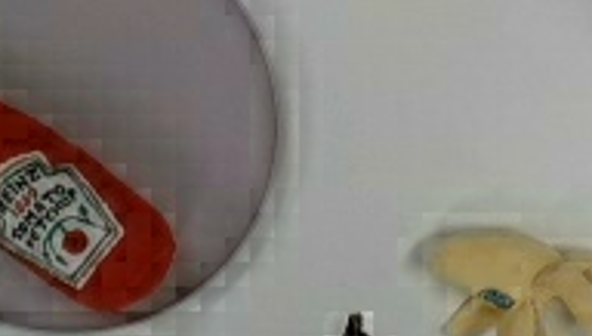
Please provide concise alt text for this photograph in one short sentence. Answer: A red ketchup bottle lies on a round grey plate, with bananas on the pale surface nearby.
How far is the banana at <522, 291> from the spot at pixel <94, 208>? Reply in plain English. Answer: Approximately 24.7 centimetres.
Any idea how far the spot at pixel <81, 41> is from the spot at pixel <72, 198>? Reply in plain English. Answer: Somewhere around 11.0 centimetres.
Quick sanity check: the spot at pixel <72, 198> more than 74 centimetres out from the camera? Write 1 for yes and 0 for no. Answer: 0
Please verify whether the lens is less than 90 centimetres from the banana at <522, 291>. Write 1 for yes and 0 for no. Answer: 1
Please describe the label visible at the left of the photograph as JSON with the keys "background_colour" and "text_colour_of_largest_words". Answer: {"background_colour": "white", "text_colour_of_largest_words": "black"}
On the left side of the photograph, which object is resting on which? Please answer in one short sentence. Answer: The red ketchup bottle is resting on the round grey plate.
